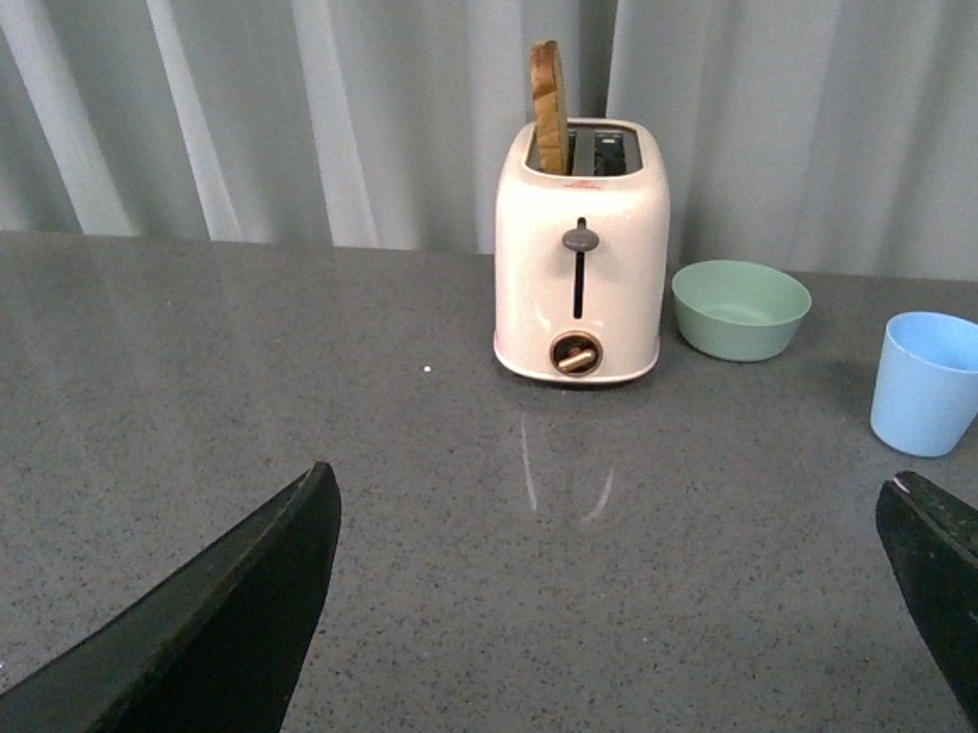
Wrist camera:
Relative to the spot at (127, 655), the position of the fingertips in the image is higher.
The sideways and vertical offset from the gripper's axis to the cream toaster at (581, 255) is 1.8 centimeters to the right and 10.8 centimeters down.
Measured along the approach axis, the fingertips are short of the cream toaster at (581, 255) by 35.9 centimeters.
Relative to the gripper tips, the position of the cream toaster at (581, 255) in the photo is higher.
